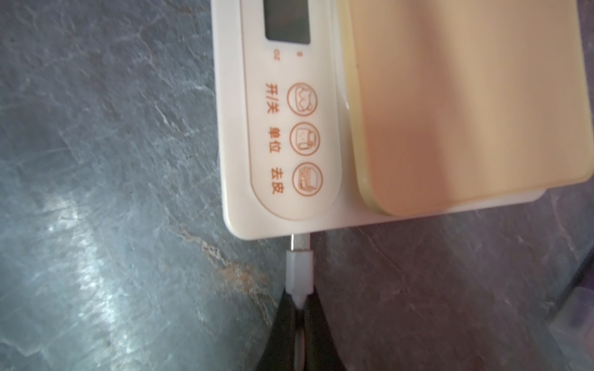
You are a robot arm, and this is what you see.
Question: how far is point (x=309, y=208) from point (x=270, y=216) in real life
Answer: roughly 0.015 meters

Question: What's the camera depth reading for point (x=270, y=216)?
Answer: roughly 0.075 meters

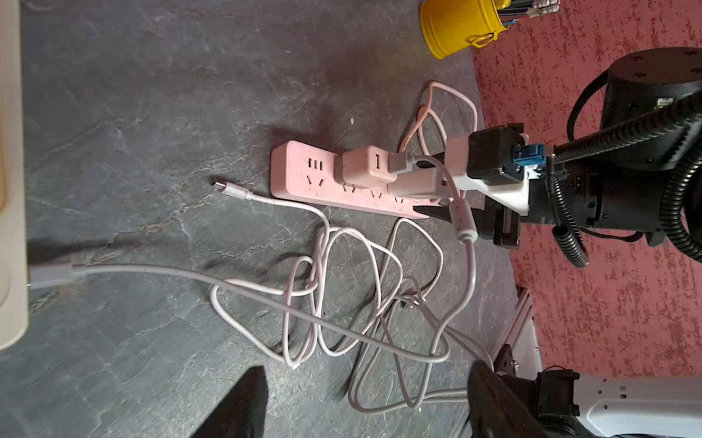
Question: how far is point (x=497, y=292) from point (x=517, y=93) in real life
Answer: roughly 0.426 meters

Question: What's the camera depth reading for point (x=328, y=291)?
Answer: roughly 0.318 meters

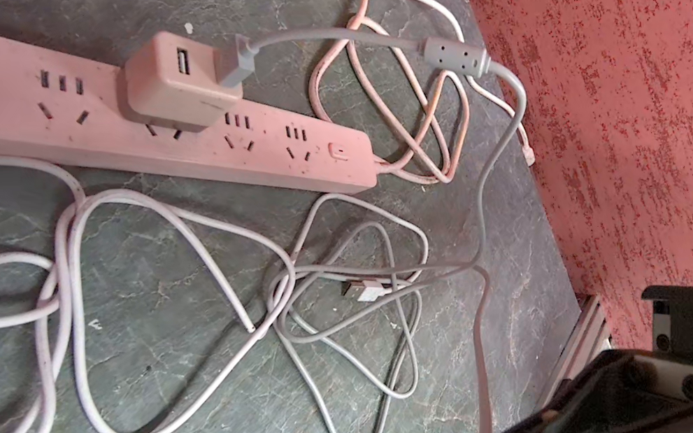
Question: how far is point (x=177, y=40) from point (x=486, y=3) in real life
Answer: roughly 0.612 meters

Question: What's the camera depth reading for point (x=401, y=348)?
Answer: roughly 0.394 meters

